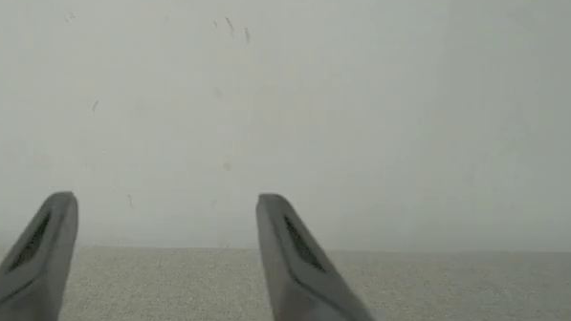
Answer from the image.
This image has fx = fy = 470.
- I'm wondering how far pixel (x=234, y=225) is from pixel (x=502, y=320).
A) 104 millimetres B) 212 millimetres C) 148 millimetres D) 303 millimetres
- D
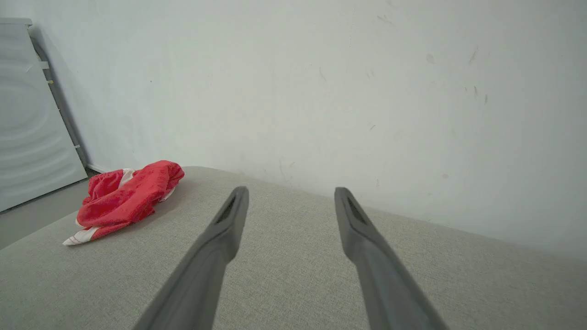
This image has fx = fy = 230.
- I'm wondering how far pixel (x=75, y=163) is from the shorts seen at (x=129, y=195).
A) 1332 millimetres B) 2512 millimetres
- A
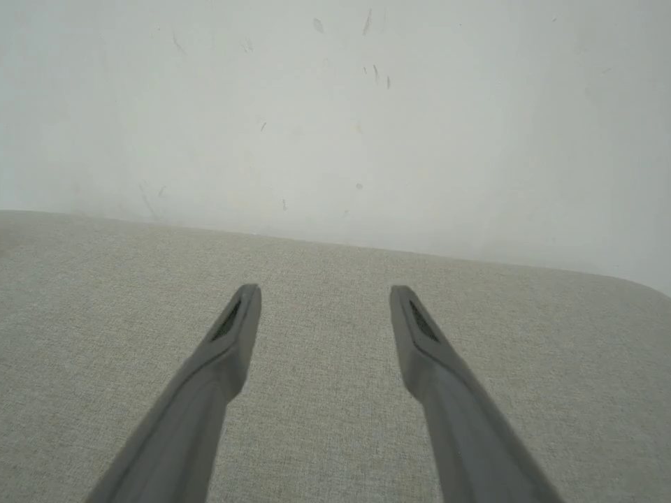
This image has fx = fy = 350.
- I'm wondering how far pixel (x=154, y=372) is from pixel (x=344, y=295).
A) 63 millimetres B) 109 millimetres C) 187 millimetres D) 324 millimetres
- C
